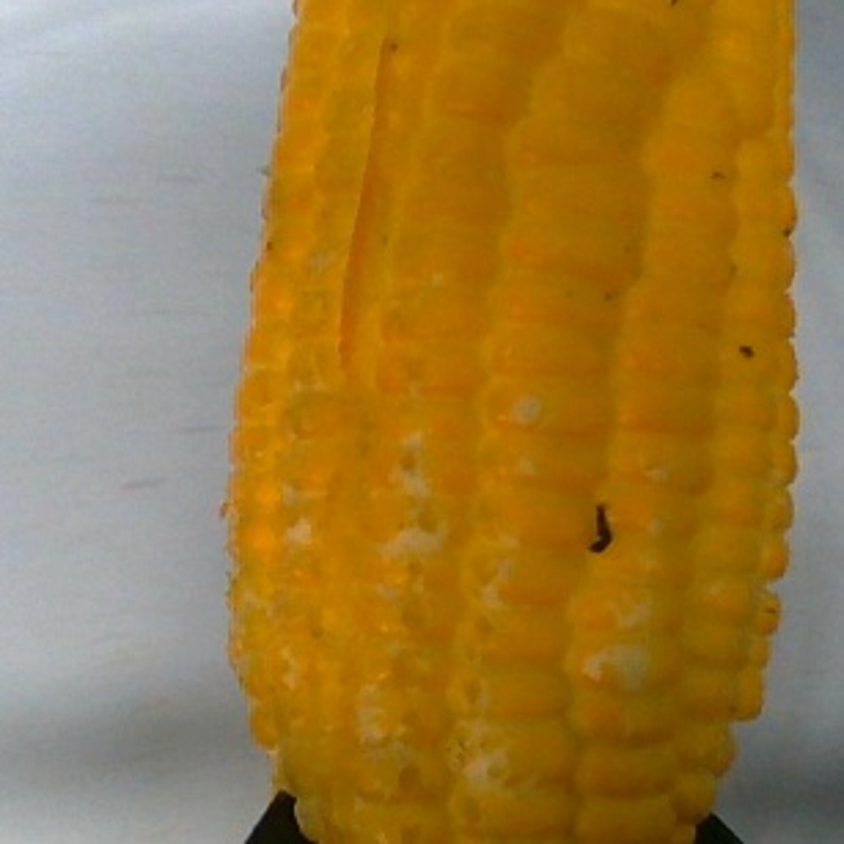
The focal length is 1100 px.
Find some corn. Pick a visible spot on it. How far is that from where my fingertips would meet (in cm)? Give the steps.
Where the fingertips would meet: at (442, 776), depth ≈ 10.0 cm
Corn: at (515, 427), depth ≈ 7.5 cm
Ahead = object depth - fingertip depth = 7.5 - 10.0 = -2.5 cm
Right of the fingertips ≈ 0.3 cm
Down from the fingertips ≈ -2.9 cm
Straight-line distance = √(ahead² + right² + down²) = √((-2.5)² + 0.3² + (-2.9)²) = 3.8 cm
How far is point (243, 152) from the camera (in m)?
0.150
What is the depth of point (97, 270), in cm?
15.0
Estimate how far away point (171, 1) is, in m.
0.150
